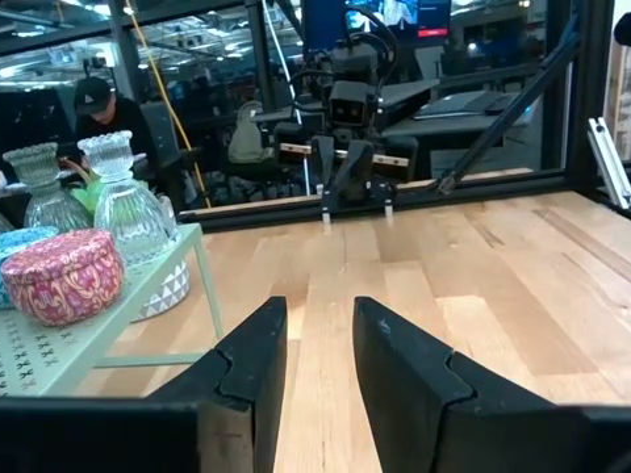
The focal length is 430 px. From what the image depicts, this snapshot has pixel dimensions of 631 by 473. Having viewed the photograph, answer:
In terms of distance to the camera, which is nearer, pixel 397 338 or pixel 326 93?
pixel 397 338

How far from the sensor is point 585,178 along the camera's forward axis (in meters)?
0.72

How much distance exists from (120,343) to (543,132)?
83.8 centimetres

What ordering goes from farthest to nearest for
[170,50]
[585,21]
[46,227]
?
[170,50]
[585,21]
[46,227]

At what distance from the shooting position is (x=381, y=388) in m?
0.08

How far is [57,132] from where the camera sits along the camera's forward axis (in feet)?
10.04

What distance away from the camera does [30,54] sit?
2.95m

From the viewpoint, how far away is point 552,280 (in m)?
0.48

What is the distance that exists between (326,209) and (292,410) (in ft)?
1.52

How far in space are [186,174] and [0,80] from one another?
176.3 centimetres

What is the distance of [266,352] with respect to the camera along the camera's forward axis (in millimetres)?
72

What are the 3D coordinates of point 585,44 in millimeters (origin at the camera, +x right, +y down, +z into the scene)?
(389, -279, 650)

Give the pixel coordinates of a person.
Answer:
[97, 111]

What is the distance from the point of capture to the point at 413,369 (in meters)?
0.07

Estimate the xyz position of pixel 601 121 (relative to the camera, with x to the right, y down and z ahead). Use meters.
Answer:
(0.435, -0.176, 0.687)

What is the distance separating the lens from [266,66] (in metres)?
1.41

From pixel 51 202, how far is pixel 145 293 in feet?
0.45

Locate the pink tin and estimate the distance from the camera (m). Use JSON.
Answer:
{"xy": [62, 275], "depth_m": 0.216}

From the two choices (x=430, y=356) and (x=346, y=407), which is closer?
(x=430, y=356)
